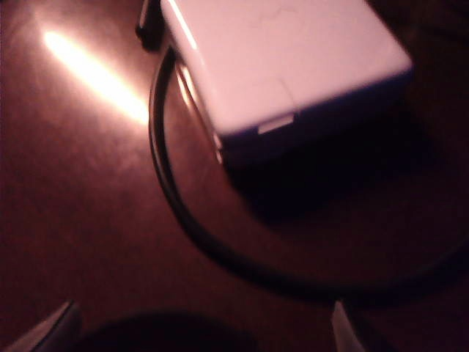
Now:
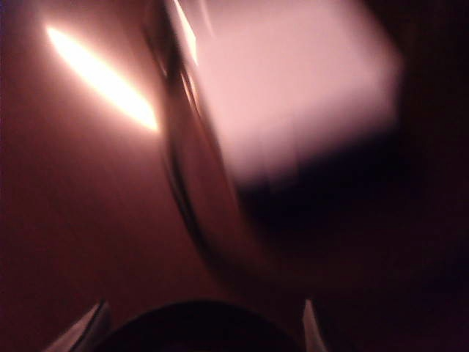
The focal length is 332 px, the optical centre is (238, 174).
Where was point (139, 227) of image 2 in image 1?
[103, 186]
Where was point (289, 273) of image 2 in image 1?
[278, 235]
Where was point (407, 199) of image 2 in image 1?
[414, 150]
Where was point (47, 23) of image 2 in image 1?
out of view
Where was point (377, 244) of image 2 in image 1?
[381, 201]
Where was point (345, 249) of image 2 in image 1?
[344, 207]
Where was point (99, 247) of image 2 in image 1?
[54, 209]
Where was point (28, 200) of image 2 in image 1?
out of view
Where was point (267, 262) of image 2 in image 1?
[253, 222]
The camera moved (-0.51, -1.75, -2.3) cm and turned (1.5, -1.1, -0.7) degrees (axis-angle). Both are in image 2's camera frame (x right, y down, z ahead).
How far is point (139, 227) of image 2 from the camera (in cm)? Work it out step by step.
Match in image 1: (103, 186)
Lens distortion: small
Corrected for the turn = (103, 186) rotated by (-1.5, 1.1, 0.7) degrees = (110, 193)
Disparity in y = 193 − 227 = -34 px
Pixels from centre = 193 − 174 = 19 px
Depth = (focal length × move down − pixels from centre × move ahead) ÷ disparity = (332 × (-1.75) − 19 × (-2.3)) ÷ (-34) = (-581 − (-43.7)) ÷ (-34) = -537.3 ÷ (-34) = 15.8 cm
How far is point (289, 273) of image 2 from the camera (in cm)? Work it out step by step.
Match in image 1: (278, 235)
Lens distortion: small
Corrected for the turn = (278, 235) rotated by (-1.5, 1.1, 0.7) degrees = (284, 245)
Disparity in y = 245 − 273 = -28 px
Pixels from centre = 245 − 174 = 71 px
Depth = (focal length × move down − pixels from centre × move ahead) ÷ disparity = (332 × (-1.75) − 71 × (-2.3)) ÷ (-28) = (-581 − (-163.3)) ÷ (-28) = -417.7 ÷ (-28) = 14.9 cm
